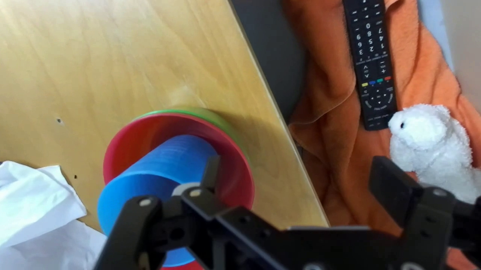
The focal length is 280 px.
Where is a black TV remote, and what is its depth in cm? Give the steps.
Pixel: (373, 111)
Endpoints: (354, 66), (390, 60)
Size in the image = √((390 - 354)² + (66 - 60)²) = 36 px
Physical size ≈ 4.9 cm
Distance = focal length · physical size / size in the image = 280 · 4.9 / 36 = 38.1 cm
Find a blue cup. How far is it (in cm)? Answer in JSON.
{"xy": [171, 167], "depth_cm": 17.1}
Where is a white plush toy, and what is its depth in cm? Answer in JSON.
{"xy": [430, 140], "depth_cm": 35.6}
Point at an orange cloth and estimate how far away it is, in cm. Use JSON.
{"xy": [341, 146], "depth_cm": 43.2}
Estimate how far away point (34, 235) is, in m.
0.280
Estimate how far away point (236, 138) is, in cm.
21.8
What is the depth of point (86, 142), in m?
0.272
